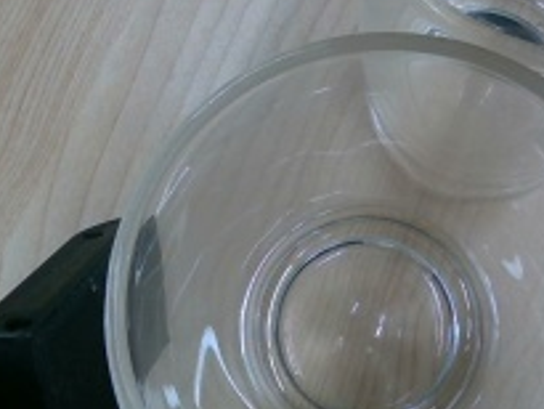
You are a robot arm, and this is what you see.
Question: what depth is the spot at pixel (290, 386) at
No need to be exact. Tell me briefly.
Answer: Maybe 14 centimeters.

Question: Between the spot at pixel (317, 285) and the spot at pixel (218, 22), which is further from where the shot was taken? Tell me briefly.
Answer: The farther one is the spot at pixel (218, 22).

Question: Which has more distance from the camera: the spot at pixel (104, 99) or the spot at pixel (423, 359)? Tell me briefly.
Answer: The spot at pixel (104, 99) is farther.

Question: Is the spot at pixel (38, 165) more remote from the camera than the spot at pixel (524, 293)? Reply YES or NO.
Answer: YES

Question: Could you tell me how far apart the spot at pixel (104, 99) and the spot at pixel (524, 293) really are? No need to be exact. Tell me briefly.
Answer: Around 13 centimeters, point to point.

